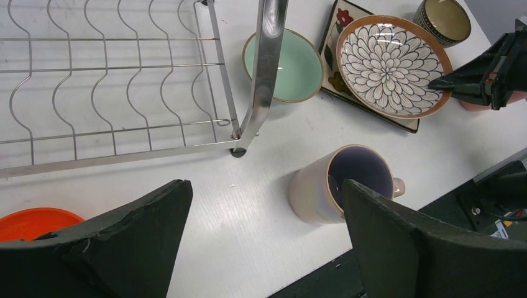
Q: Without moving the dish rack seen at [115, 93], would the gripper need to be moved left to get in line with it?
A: Yep
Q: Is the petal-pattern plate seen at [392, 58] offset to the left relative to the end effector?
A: Nope
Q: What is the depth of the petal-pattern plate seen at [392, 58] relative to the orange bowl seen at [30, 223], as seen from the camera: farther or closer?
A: Farther
